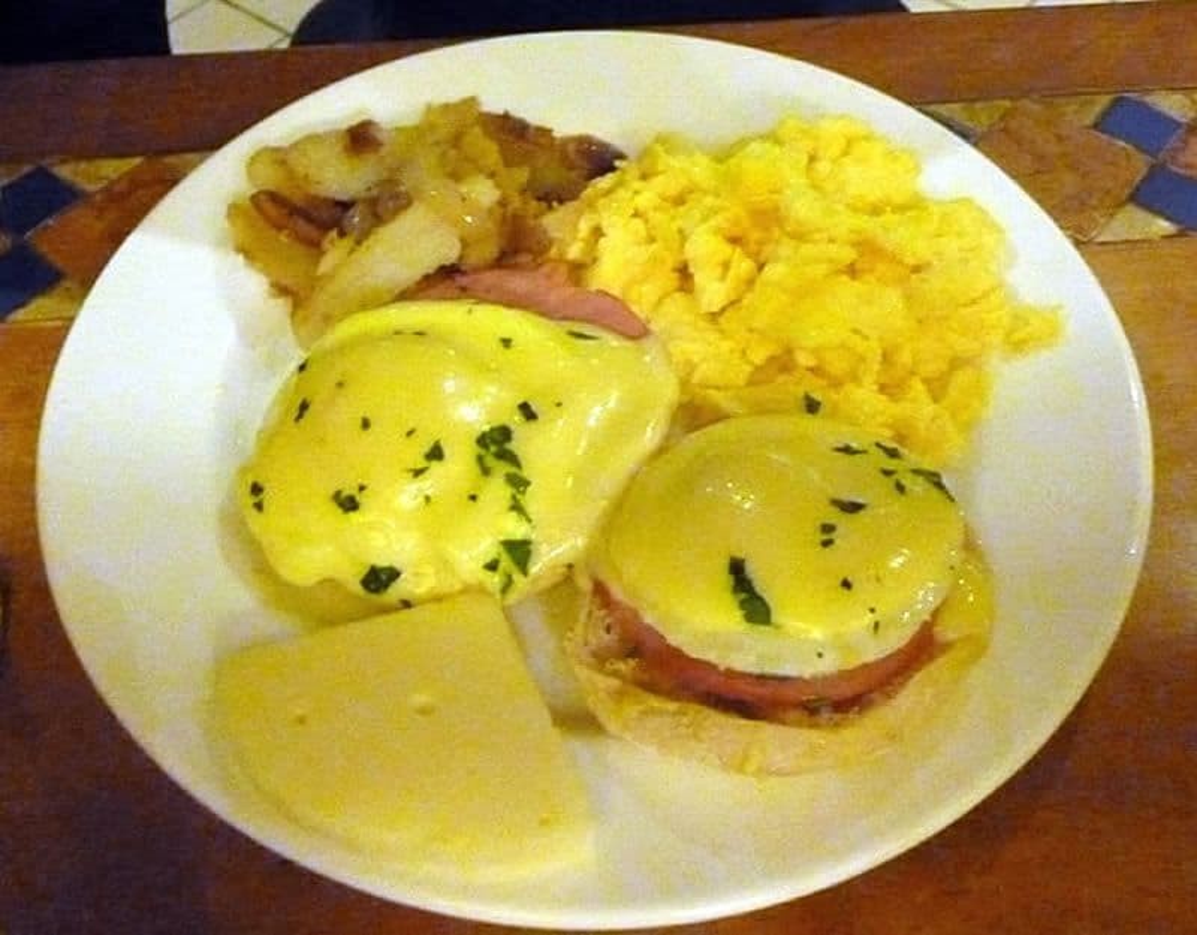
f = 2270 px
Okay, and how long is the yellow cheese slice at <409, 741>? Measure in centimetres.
8.8
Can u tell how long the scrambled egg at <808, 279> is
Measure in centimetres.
13.5
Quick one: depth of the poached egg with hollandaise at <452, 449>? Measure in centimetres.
56.0
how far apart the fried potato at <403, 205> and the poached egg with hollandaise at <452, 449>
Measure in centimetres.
9.2
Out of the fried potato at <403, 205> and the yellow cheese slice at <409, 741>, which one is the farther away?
fried potato
